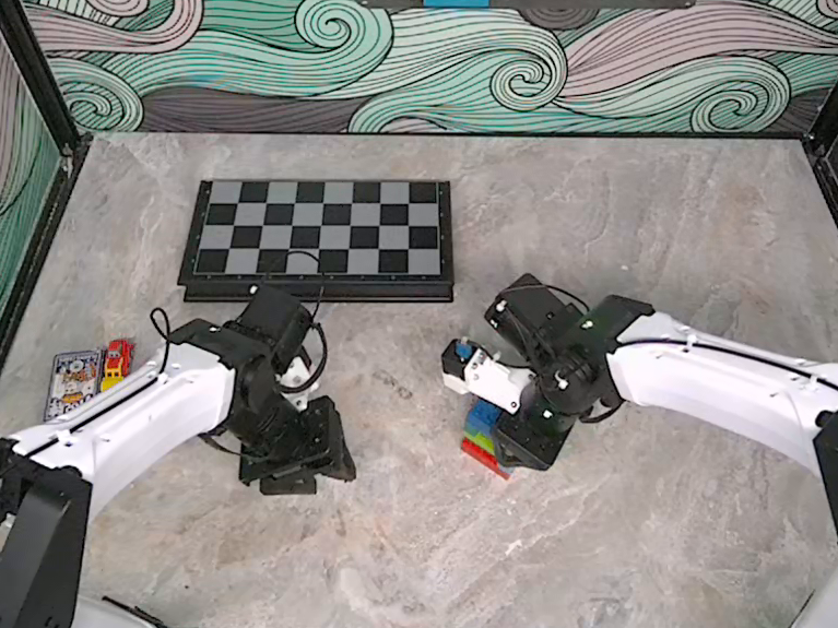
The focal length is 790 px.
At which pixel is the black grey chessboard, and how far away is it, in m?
(351, 240), 1.062 m
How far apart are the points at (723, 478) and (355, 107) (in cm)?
72.4
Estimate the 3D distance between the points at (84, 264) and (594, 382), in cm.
73.9
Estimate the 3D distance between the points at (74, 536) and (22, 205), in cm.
81.5
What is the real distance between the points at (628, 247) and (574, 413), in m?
0.418
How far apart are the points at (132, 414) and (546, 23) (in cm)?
82.0
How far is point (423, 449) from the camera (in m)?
0.916
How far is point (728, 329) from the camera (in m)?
1.016
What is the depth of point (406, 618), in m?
0.801
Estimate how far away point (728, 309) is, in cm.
103.7
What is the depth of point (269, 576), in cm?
82.7
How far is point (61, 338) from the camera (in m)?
1.014
